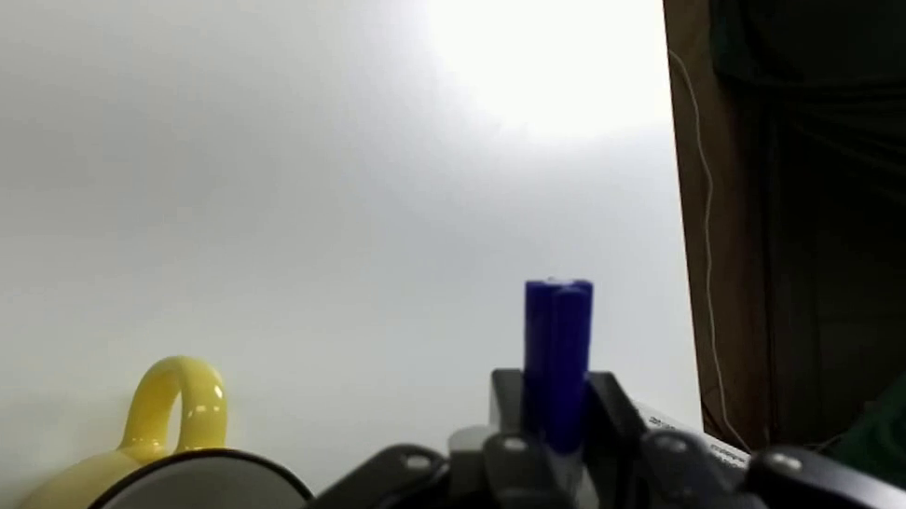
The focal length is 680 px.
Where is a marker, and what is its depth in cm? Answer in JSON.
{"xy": [559, 338], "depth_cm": 14.5}
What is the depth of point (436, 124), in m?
0.413
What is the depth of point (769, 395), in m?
2.595
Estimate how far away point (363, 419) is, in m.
0.365
